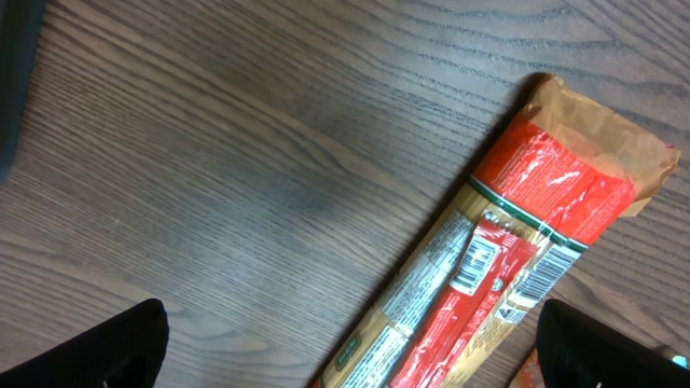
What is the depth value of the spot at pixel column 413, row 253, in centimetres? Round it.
Approx. 22 centimetres
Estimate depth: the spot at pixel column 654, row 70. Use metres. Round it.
Approx. 0.19 metres
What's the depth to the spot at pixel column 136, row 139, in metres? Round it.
Approx. 0.21 metres
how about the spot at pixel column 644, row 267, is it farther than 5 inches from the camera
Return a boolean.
True
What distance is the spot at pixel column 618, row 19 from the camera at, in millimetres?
Approx. 184 millimetres
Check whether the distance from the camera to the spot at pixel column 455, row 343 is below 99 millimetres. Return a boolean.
False
